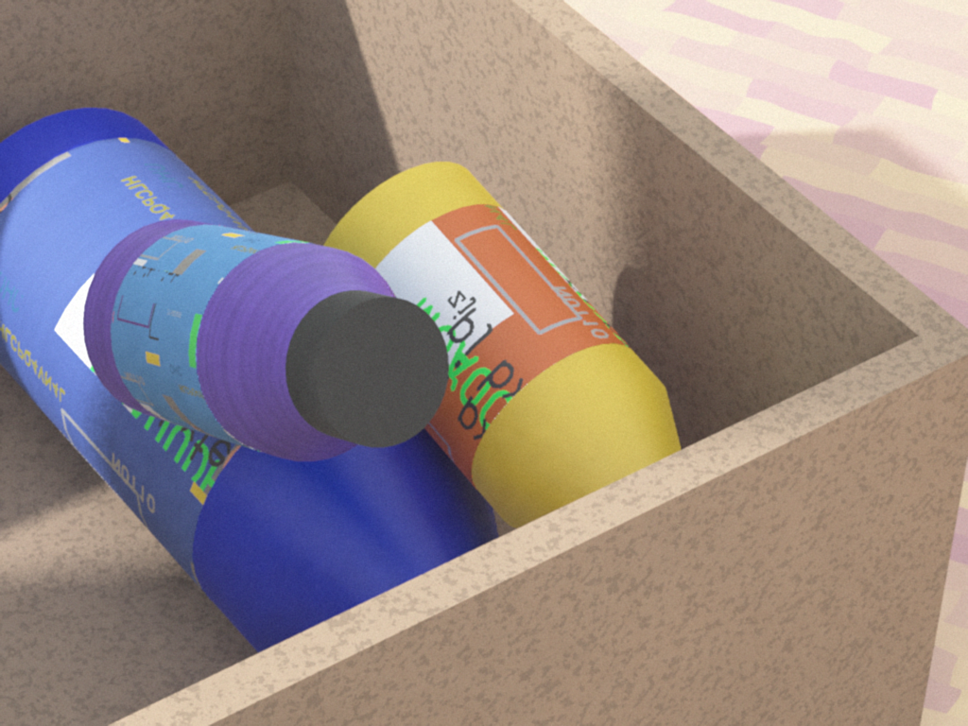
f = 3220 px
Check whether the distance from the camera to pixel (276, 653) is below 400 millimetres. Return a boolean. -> False
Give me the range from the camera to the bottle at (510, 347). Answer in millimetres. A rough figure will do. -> 687
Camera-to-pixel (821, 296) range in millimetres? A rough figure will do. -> 689
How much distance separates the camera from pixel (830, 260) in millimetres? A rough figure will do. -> 682
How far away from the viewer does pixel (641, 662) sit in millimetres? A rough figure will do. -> 652
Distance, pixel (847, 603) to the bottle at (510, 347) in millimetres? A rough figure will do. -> 90
